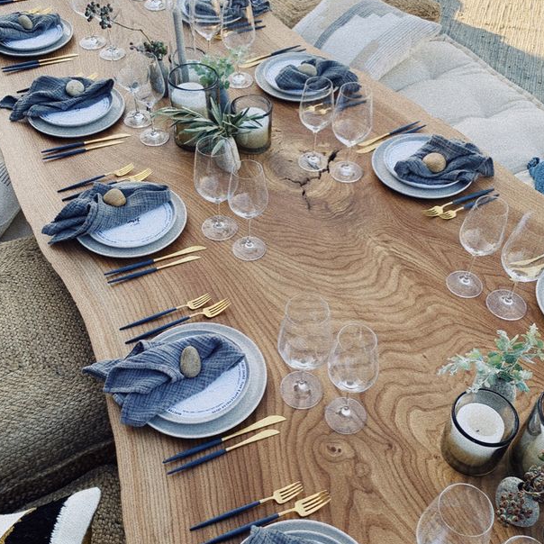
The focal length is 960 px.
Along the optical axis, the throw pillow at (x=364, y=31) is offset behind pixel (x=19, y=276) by 0.78 metres.
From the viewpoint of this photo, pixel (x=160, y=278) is 1.78 metres away.
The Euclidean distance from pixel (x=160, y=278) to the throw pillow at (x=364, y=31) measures 1.44 metres.
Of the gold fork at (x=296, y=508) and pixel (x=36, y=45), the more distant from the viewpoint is pixel (x=36, y=45).
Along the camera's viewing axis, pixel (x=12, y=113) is 2.16 metres out.
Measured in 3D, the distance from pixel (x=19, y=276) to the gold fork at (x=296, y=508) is 0.98 metres.
